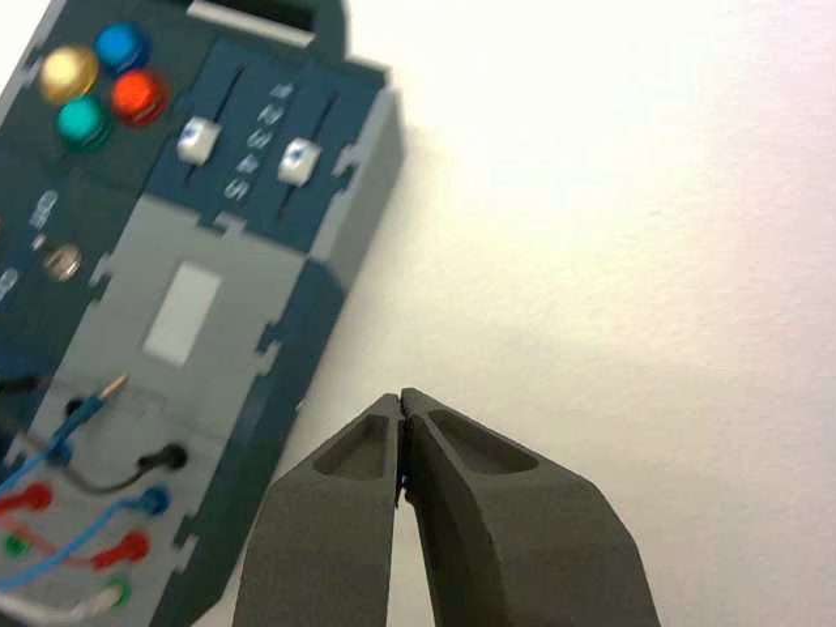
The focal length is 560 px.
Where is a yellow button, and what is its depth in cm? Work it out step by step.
Pixel: (69, 65)
Opposite edges: (39, 75), (98, 75)
Apparent span = 98 - 39 = 59 px
Actual span ≈ 3.2 cm
Distance from the camera = focal length · actual span / apparent span = 560 · 3.2 / 59 = 30.4 cm
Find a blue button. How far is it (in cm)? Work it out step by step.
Pixel: (120, 42)
Opposite edges: (99, 59), (144, 36)
Apparent span = √((144 - 99)² + (59 - 36)²) = 51 px
Actual span ≈ 2.7 cm
Distance from the camera = focal length · actual span / apparent span = 560 · 2.7 / 51 = 29.6 cm
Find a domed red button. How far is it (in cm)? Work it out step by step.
Pixel: (139, 94)
Opposite edges: (118, 117), (157, 78)
Apparent span = √((157 - 118)² + (117 - 78)²) = 55 px
Actual span ≈ 2.9 cm
Distance from the camera = focal length · actual span / apparent span = 560 · 2.9 / 55 = 29.5 cm
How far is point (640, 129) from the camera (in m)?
0.35
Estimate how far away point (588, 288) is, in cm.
33.6
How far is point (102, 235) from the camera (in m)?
0.29
